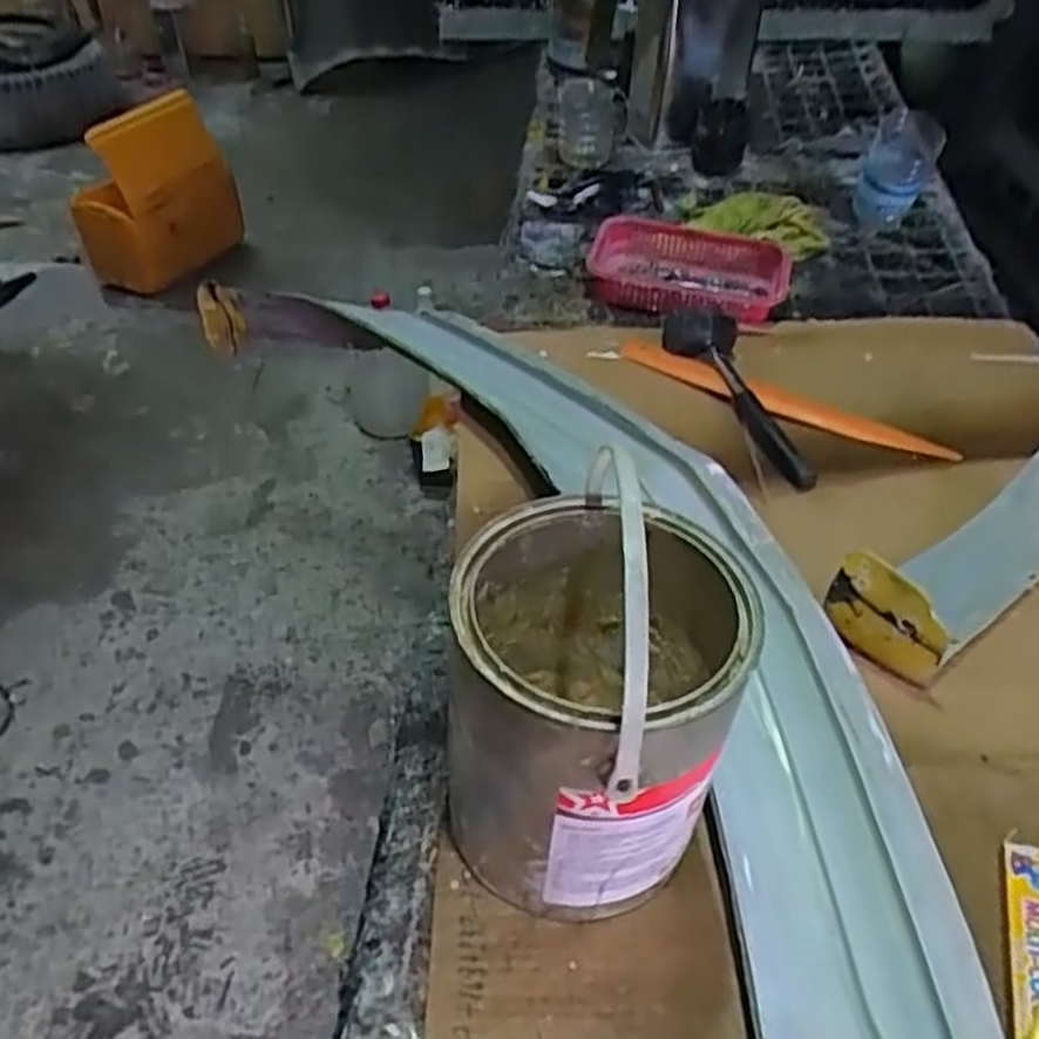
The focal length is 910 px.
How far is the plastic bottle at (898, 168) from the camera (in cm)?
118.4
